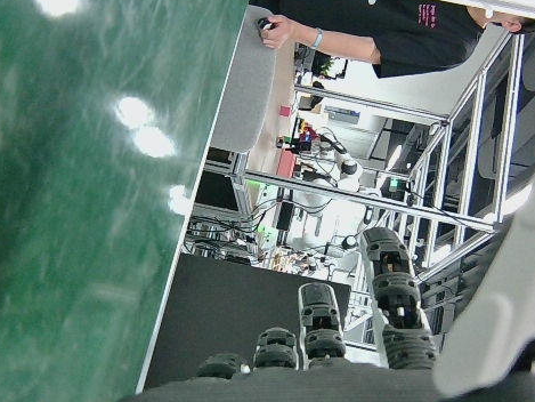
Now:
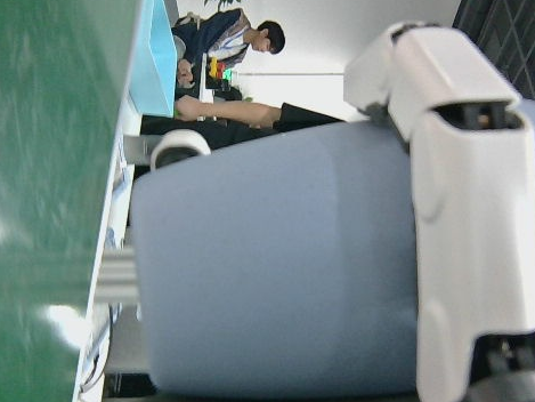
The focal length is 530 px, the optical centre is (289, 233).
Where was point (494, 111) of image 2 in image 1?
on the gripper
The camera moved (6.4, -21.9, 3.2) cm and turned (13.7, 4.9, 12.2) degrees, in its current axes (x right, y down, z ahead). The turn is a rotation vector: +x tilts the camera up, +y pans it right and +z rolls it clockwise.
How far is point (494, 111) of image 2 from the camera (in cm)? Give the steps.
Same point in image 1: it moves with the camera, so can't triangulate
Depth by eye: about 10.2 cm
